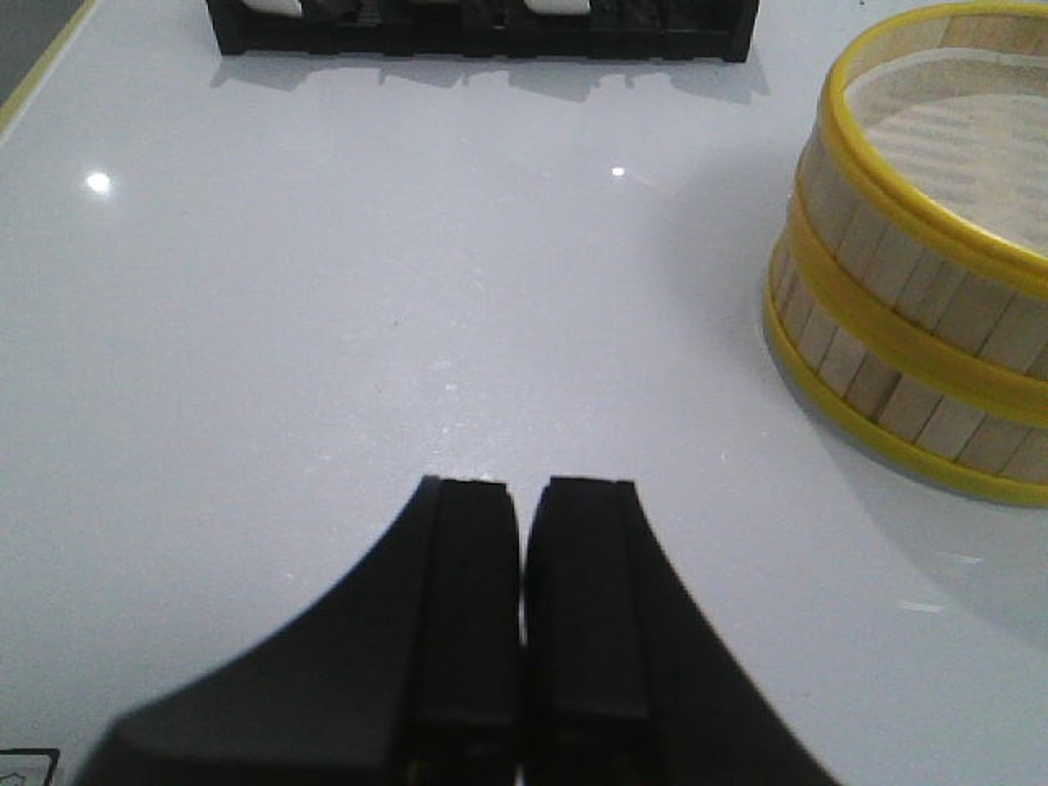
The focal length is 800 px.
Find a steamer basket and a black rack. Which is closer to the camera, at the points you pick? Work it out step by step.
Steamer basket: pixel (907, 303), depth ≈ 32.9 cm
Black rack: pixel (402, 28), depth ≈ 60.5 cm
Comparison: 32.9 < 60.5
Closer: steamer basket
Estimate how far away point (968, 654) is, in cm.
32.1
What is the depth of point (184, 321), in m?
0.432
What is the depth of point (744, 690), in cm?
7.6
